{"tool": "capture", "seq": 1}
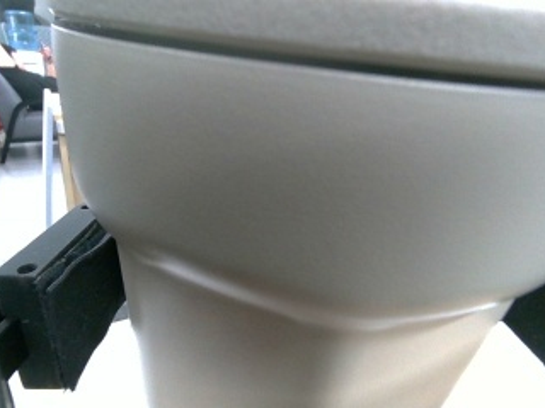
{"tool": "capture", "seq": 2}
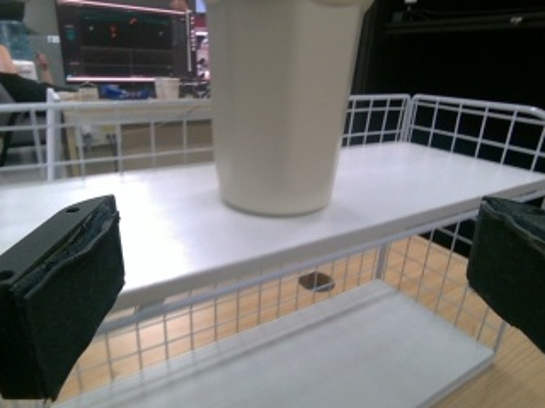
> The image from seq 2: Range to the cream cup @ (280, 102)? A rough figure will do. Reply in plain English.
0.2 m.
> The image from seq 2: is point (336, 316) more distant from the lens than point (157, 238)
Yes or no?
yes
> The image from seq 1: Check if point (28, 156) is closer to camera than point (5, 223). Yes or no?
no
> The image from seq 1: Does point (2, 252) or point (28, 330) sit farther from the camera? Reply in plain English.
Point (2, 252) is deeper.
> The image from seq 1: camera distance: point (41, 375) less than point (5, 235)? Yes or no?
yes
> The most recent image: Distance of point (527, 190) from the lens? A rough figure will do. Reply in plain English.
Approximately 0.3 m.
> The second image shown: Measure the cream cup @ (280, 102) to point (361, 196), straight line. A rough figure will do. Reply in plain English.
About 0.1 m apart.
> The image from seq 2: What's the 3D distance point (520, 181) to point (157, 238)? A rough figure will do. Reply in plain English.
Looks like 0.3 m.
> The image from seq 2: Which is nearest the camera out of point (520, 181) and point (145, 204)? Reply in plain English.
It looks like point (145, 204) is nearer.
